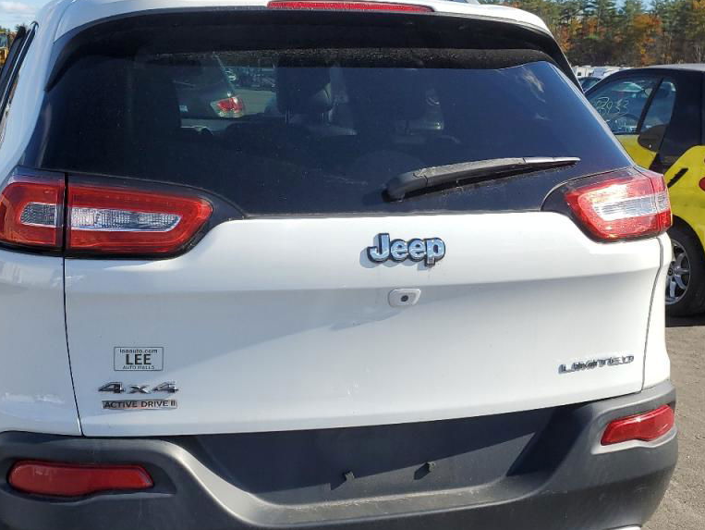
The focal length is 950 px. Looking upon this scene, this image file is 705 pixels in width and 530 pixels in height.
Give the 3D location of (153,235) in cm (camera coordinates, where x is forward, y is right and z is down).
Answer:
(212, -45, -7)

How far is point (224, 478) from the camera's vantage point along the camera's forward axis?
2.22 m

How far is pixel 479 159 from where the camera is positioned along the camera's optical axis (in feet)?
8.05

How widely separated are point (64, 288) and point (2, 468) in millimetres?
451

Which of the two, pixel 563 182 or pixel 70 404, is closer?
pixel 70 404

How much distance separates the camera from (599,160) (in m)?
2.62

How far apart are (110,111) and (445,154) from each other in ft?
2.77

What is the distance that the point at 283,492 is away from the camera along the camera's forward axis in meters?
2.27

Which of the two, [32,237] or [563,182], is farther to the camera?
[563,182]

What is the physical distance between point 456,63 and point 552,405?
0.95 meters

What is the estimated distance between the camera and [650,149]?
22.4ft

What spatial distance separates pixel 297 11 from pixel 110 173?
678mm

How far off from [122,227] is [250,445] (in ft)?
1.96

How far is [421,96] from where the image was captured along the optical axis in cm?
251

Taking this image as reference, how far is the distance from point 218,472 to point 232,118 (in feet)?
2.85

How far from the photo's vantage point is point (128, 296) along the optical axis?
2103 mm

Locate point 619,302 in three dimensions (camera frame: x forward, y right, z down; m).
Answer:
(2.58, 0.71, 0.10)

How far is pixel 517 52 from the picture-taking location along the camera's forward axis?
108 inches

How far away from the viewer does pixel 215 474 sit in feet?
7.23

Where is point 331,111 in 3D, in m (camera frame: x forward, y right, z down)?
(2.37, -0.05, -0.39)
